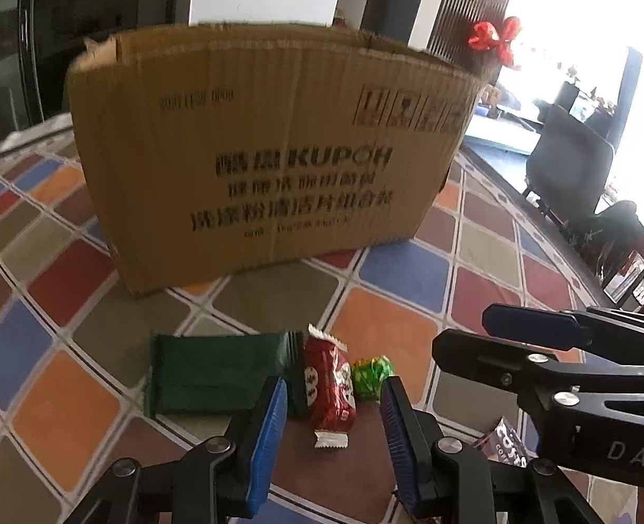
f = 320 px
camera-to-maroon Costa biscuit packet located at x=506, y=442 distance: 15.0 centimeters
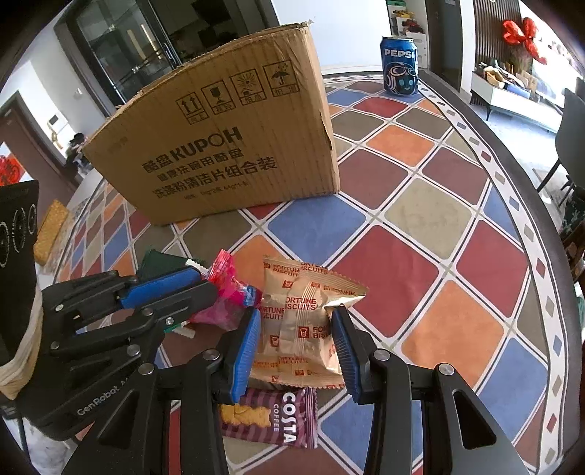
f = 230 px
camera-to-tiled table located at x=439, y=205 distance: 17.3 centimeters
